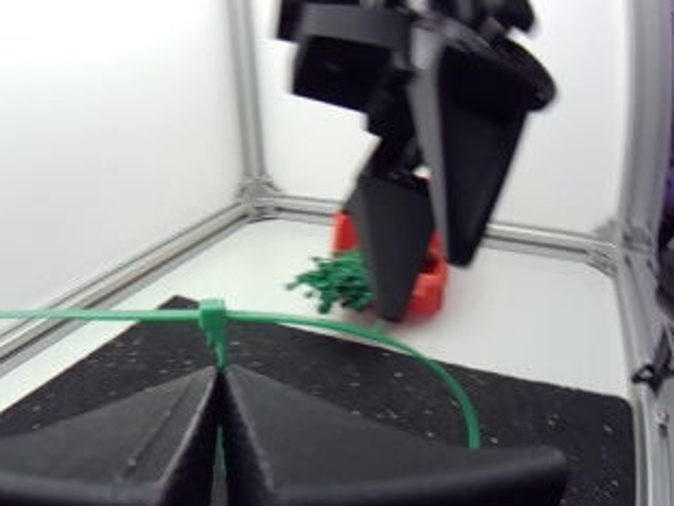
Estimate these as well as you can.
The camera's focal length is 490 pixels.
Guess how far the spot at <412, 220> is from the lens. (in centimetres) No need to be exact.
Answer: 23 centimetres
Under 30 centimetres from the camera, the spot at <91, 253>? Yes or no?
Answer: no
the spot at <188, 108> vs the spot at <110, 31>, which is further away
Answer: the spot at <188, 108>
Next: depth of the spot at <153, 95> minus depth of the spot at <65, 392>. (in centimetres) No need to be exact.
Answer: 27 centimetres
